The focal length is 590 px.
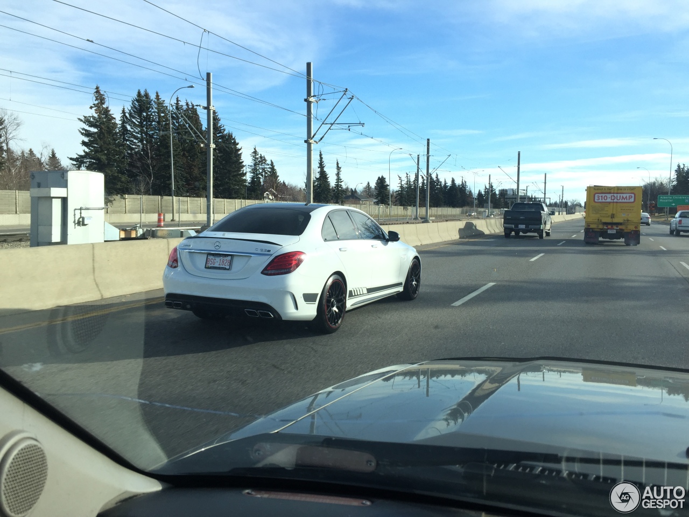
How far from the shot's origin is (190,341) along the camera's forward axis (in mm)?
6641

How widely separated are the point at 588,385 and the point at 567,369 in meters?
0.46

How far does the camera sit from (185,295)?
22.2 feet

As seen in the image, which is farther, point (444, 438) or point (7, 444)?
point (444, 438)

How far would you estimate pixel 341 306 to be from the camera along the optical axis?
7438 mm

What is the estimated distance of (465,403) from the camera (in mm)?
2488

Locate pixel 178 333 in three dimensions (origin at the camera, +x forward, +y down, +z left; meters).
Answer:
(7.06, 0.90, 1.98)

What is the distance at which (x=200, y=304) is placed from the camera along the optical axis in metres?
6.66

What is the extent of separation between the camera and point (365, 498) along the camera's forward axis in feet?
5.97

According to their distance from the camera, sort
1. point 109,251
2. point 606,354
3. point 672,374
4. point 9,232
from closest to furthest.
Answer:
1. point 672,374
2. point 606,354
3. point 109,251
4. point 9,232

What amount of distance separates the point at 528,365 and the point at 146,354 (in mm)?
4094

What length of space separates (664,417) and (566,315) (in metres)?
6.65

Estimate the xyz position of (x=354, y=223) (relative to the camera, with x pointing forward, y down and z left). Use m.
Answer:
(8.44, -0.50, -0.15)

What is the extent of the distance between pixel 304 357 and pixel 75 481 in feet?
14.2

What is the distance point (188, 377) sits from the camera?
525 centimetres

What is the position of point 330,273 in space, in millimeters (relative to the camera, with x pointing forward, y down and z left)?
(7160, 186, 167)

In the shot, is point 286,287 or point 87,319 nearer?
point 286,287

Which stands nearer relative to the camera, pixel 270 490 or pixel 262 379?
pixel 270 490

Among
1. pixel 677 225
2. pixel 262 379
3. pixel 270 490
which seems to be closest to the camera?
pixel 270 490

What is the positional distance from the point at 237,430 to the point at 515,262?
52.6ft

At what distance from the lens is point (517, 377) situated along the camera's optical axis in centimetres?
305

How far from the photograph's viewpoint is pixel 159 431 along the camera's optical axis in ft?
12.9

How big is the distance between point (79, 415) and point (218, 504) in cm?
226
